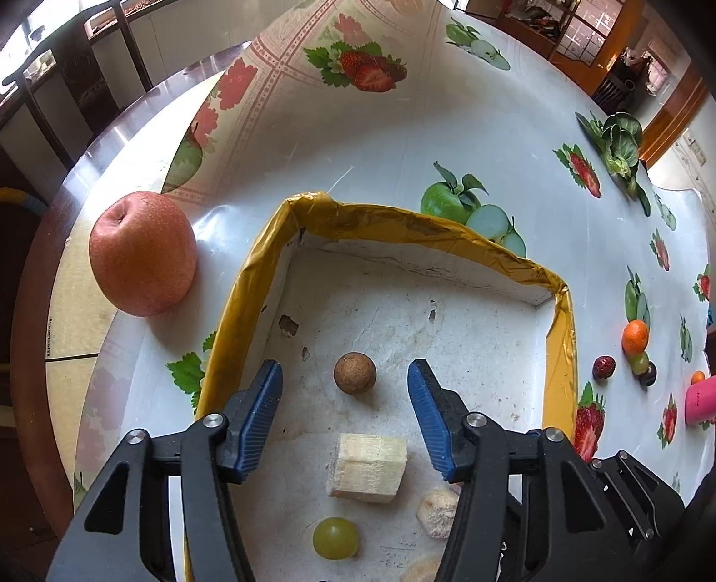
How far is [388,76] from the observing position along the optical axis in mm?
194

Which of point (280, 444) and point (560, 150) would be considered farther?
point (560, 150)

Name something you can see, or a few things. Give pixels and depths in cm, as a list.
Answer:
- shallow white tray (561,331): 14.5 cm
- small round brown fruit (354,373): 12.9 cm

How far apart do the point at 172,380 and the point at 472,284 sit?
0.197 metres

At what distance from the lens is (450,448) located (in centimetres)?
6.8

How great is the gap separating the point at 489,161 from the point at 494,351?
0.488ft

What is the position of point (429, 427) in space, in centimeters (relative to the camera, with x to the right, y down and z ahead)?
(2.5, 4.7, 8.7)

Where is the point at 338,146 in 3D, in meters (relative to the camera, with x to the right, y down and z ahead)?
(-0.013, -0.105, 0.184)

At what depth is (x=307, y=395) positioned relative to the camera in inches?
5.48

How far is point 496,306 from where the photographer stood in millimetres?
172

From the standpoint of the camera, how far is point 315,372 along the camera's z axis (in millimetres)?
144

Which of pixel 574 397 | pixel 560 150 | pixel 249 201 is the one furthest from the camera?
pixel 560 150

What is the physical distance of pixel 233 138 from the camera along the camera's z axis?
169 mm

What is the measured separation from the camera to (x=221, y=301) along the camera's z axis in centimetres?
15.2

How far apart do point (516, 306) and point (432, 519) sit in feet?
0.480

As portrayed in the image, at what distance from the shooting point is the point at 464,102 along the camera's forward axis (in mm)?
201

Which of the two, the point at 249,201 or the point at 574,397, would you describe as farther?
the point at 249,201

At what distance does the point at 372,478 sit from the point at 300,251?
0.127 meters
